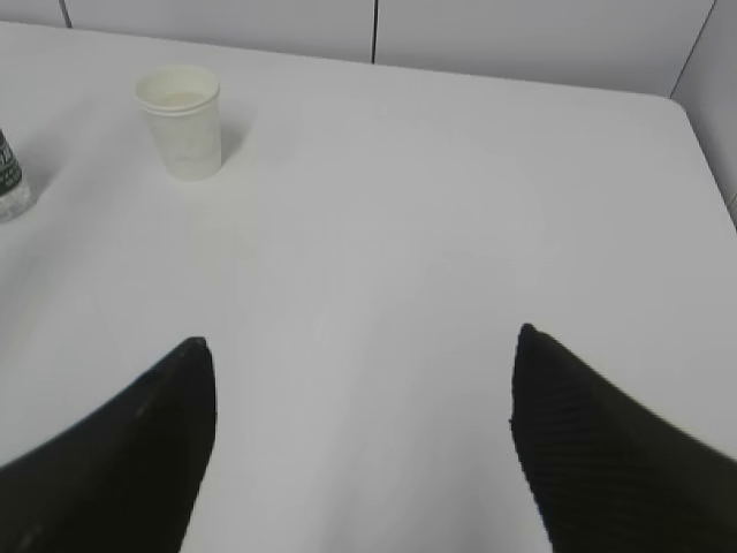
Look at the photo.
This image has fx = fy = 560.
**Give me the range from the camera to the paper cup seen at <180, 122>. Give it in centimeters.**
Roughly 45.9 cm from the viewpoint.

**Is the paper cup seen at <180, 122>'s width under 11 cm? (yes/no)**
yes

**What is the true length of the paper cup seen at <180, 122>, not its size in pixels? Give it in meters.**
About 0.098 m.

